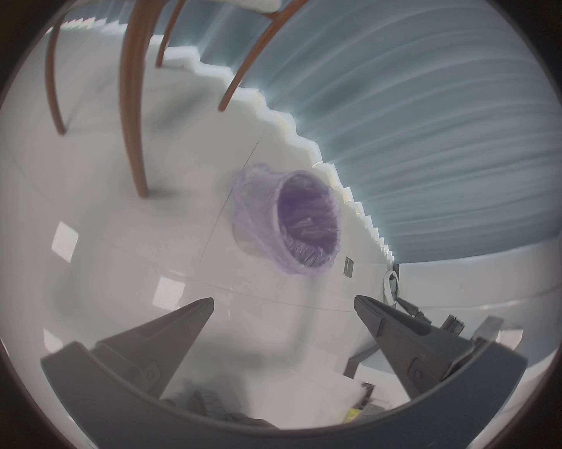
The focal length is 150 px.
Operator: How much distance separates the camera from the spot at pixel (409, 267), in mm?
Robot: Approximately 1560mm.
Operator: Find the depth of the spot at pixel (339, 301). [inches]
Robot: Approximately 31.5in.
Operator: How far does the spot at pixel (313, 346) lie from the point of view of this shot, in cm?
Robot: Approximately 61.5cm.
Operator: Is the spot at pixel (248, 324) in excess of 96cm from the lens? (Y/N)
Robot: N.
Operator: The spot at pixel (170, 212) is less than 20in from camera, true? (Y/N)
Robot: Y.
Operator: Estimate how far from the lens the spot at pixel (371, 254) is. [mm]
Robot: Approximately 1190mm.
